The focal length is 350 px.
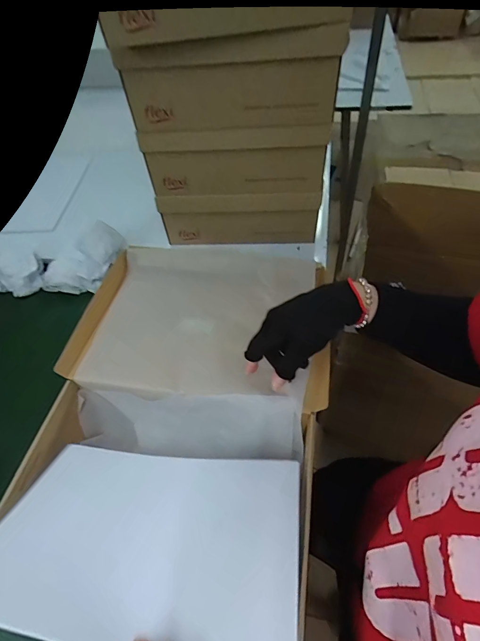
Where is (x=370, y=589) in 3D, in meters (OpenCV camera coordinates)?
(0.122, 0.251, 0.328)

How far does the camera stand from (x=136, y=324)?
1.790ft

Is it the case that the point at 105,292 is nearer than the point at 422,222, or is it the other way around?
the point at 105,292

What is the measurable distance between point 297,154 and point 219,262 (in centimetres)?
23.9

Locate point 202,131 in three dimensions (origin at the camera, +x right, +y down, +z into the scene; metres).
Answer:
(-0.068, -0.345, 0.643)

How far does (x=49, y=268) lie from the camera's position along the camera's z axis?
84.9cm

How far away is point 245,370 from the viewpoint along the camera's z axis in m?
0.483

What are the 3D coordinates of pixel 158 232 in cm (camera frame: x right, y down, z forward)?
(-20.8, -22.2, 89.4)

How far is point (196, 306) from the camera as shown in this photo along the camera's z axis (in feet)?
1.819

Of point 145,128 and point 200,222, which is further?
point 200,222

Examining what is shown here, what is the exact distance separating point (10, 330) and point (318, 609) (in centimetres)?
114.1

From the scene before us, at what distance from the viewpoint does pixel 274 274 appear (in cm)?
57.0

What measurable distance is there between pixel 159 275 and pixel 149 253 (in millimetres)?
55

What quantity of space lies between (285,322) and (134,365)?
22.6cm

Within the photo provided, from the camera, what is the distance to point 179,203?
29.63 inches

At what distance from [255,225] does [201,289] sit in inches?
10.38

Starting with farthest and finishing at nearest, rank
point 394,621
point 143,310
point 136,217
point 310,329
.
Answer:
1. point 136,217
2. point 143,310
3. point 310,329
4. point 394,621

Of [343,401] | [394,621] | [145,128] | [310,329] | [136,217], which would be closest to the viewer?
[394,621]

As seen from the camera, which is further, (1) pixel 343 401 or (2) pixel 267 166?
(1) pixel 343 401

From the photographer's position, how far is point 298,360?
1.465 feet

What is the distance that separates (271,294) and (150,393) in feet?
0.772

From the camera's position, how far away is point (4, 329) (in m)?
0.968

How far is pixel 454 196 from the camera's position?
716mm
